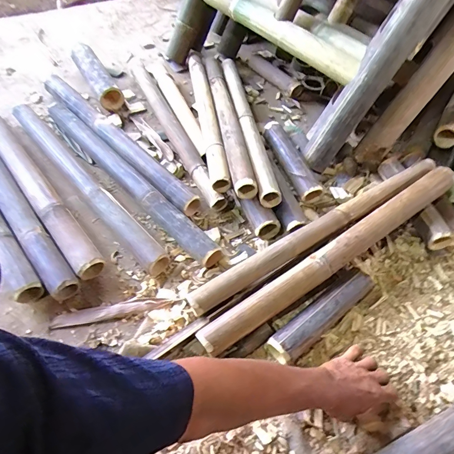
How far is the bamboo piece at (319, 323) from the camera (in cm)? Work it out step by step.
Edge pixels: (273, 357), (369, 276)
Real size: about 24.5 cm
Size in pixels = sqrt((369 - 273)^2 + (357 - 276)^2) = 126 px
Focal length: about 340 px
Depth = focal length * real size / size in pixels = 340 * 24.5 / 126 = 66.1 cm
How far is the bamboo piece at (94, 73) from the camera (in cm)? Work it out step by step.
Edge pixels: (77, 44), (119, 110)
Real size: about 24.2 cm
Size in pixels = sqrt((119 - 77)^2 + (110 - 44)^2) = 78 px
Depth = focal length * real size / size in pixels = 340 * 24.2 / 78 = 105.5 cm
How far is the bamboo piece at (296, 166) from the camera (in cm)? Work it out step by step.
Edge pixels: (266, 123), (315, 198)
Real size: about 23.3 cm
Size in pixels = sqrt((315 - 266)^2 + (198 - 123)^2) = 90 px
Depth = focal length * real size / size in pixels = 340 * 23.3 / 90 = 88.0 cm
